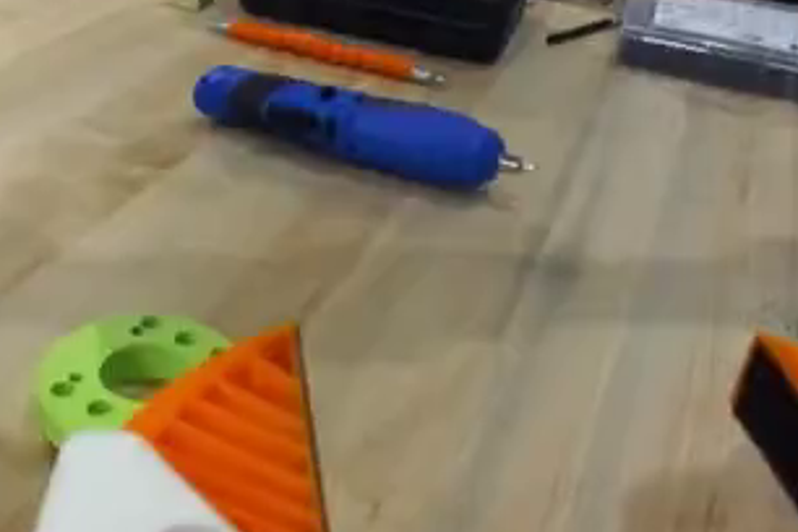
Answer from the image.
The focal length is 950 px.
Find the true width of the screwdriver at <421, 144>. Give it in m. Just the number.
0.042

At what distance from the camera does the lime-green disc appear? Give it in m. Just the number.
0.408

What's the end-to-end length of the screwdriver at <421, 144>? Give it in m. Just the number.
0.225

